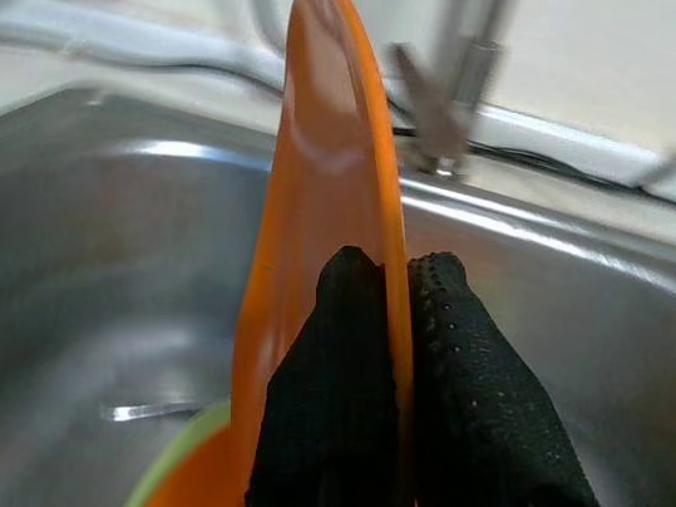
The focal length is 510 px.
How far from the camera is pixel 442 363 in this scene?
0.07 metres

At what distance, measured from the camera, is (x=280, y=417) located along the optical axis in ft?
0.20

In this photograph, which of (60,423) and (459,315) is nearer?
(459,315)

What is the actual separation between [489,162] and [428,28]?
0.357 ft

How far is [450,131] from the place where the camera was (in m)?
0.29

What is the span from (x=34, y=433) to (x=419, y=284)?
13.39 inches

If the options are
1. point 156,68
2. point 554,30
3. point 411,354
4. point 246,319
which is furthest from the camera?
point 156,68

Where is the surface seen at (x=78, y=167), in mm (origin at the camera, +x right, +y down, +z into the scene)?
(-153, -51, 298)

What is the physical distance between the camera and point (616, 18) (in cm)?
32.7

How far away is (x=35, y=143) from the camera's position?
11.36 inches

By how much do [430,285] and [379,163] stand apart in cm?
2.2

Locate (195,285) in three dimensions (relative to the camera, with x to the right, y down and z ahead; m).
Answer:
(-0.103, 0.023, 0.365)

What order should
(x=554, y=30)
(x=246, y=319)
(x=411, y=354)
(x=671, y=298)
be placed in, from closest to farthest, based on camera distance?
(x=411, y=354)
(x=246, y=319)
(x=671, y=298)
(x=554, y=30)

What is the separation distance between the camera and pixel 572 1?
32.7 cm

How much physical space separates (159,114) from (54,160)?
7.5 centimetres

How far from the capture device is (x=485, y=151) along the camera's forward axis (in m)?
0.37

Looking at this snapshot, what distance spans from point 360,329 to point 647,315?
303 millimetres

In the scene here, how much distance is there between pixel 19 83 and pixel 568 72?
1.266ft

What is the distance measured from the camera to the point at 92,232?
0.32 m

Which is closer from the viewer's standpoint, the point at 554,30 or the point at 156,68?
the point at 554,30

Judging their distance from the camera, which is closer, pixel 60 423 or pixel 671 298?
pixel 671 298

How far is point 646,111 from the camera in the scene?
357 mm

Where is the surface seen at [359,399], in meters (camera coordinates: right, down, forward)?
(0.003, 0.018, 0.061)
